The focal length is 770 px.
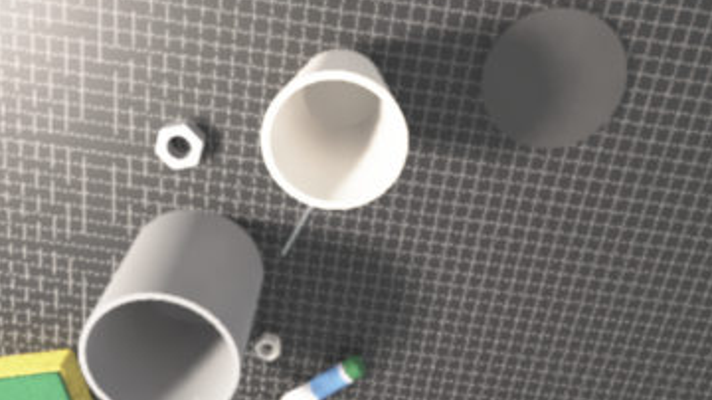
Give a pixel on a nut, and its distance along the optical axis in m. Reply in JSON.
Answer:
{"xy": [175, 155], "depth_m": 0.480}

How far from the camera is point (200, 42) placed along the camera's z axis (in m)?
0.459

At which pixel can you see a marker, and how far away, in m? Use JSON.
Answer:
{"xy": [315, 391], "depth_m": 0.548}

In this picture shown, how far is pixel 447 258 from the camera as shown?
517mm

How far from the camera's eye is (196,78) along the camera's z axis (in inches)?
18.42

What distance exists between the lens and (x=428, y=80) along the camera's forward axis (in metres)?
0.466

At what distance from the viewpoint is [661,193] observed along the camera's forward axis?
49.4cm

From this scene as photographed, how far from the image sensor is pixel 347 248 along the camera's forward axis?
1.690 ft

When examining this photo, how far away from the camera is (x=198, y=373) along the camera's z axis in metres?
0.485

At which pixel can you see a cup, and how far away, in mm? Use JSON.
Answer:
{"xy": [335, 133], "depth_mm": 469}

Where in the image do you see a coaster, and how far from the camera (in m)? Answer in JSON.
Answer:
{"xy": [552, 78], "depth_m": 0.460}

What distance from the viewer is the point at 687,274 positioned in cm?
51.9

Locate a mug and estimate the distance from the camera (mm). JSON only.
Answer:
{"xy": [171, 339], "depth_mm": 515}
